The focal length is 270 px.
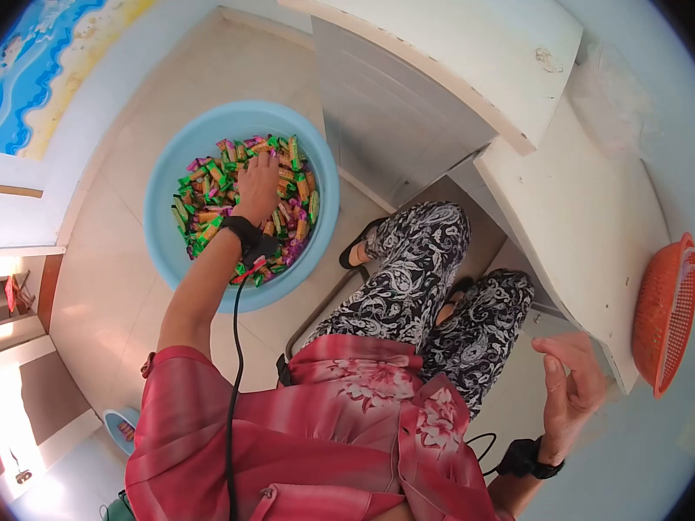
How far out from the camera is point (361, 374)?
0.395 metres

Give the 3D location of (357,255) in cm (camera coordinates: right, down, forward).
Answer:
(3.2, -1.5, 83.2)

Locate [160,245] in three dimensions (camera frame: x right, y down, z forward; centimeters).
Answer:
(-42.0, -3.6, 49.5)

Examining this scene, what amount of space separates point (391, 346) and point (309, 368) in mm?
143

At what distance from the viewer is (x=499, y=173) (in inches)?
11.27

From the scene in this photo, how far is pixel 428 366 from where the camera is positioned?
1.620ft

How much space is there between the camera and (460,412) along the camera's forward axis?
1.392 feet

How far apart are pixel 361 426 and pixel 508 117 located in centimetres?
34.6

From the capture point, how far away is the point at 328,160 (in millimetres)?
489

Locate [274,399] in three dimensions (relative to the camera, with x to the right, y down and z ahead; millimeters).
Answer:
(-79, 151, 256)

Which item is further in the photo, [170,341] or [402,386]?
[402,386]

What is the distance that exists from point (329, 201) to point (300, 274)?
0.151 metres

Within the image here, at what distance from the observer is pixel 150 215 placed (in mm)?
486

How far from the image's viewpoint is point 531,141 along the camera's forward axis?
18.8 centimetres

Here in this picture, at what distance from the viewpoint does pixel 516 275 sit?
1.667 feet

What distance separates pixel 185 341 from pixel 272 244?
223mm

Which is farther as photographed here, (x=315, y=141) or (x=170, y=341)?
(x=315, y=141)

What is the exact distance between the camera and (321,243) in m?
0.501

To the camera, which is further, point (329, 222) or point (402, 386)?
point (329, 222)

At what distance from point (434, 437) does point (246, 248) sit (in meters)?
0.386

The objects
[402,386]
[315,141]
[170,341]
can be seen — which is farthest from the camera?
[315,141]

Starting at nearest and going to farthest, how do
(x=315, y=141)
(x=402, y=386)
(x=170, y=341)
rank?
(x=170, y=341), (x=402, y=386), (x=315, y=141)

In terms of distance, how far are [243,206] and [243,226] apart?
0.042 m
